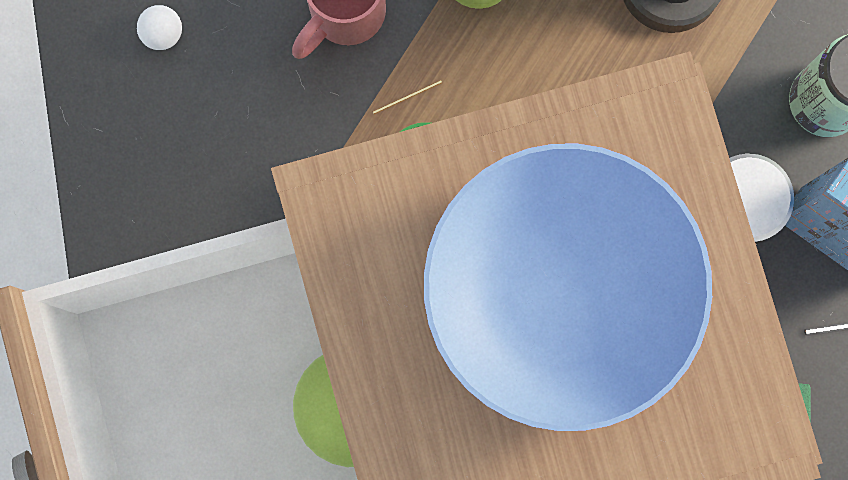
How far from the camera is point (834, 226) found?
1.380 meters

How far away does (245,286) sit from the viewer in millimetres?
1133

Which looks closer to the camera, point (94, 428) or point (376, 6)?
point (94, 428)

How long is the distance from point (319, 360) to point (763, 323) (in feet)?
0.943

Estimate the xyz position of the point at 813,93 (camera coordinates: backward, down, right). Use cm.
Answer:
(-140.8, -12.4, 32.9)

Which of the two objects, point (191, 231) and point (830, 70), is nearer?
point (830, 70)

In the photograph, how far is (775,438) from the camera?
961 mm

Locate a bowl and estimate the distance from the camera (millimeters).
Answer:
(567, 287), 967 millimeters

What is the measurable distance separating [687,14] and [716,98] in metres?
0.083

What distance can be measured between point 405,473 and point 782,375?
22.6 centimetres

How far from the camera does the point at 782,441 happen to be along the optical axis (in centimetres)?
96.1

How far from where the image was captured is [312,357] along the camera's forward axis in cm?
112.7

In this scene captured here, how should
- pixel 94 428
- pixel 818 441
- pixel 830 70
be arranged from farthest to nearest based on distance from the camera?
pixel 818 441, pixel 830 70, pixel 94 428

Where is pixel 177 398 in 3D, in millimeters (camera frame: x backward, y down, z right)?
(-1124, 107, -166)

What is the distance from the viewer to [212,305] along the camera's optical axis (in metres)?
1.131

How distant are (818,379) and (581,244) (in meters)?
0.576

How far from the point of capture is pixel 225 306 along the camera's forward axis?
1131 millimetres

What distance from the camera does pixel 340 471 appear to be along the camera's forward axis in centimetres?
111.9

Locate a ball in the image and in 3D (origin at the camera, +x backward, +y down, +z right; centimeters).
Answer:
[159,27], at (-146.8, -18.7, -23.3)
